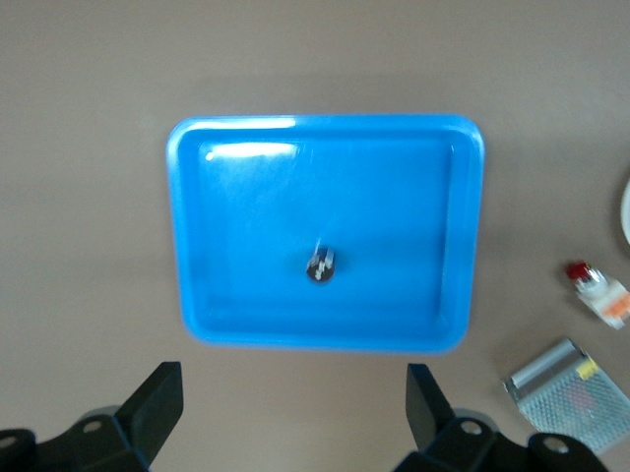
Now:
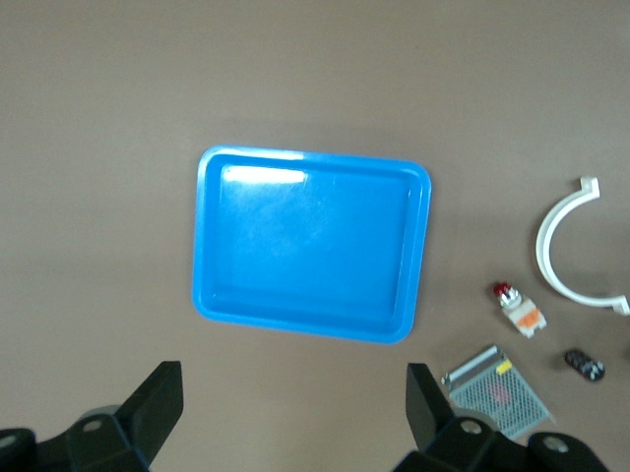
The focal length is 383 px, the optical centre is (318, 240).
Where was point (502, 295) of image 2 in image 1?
[579, 278]
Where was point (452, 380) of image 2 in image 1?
[518, 386]
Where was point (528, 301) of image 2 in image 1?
[614, 284]
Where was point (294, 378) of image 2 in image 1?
[321, 399]
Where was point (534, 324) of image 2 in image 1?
[623, 313]
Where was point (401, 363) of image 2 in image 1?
[451, 370]
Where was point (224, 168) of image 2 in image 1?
[203, 148]
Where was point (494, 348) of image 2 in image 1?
[569, 344]
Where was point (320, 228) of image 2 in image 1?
[337, 214]
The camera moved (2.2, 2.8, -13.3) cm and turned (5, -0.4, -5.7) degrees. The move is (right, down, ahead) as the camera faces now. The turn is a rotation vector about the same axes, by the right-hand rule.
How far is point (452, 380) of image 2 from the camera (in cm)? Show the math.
In image 1: (518, 386)
Lens distortion: small
Without the rotation = (518, 386) rotated by (-5, 0.4, 5.7) degrees = (512, 447)
Shift in y = 447 - 380 = 67 px
Pixels from centre = 447 - 240 = 207 px
Depth = (focal length * move down - pixels from centre * move ahead) / shift = (383 * 2.8 - 207 * (-13.3)) / 67 = (1072.4 - (-2753.1)) / 67 = 3825.5 / 67 = 57.1 cm
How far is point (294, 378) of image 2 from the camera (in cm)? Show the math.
In image 1: (321, 399)
Lens distortion: small
Without the rotation = (321, 399) rotated by (-5, 0.4, 5.7) degrees = (306, 439)
Shift in y = 439 - 378 = 61 px
Pixels from centre = 439 - 240 = 199 px
Depth = (focal length * move down - pixels from centre * move ahead) / shift = (383 * 2.8 - 199 * (-13.3)) / 61 = (1072.4 - (-2646.7)) / 61 = 3719.1 / 61 = 61.0 cm
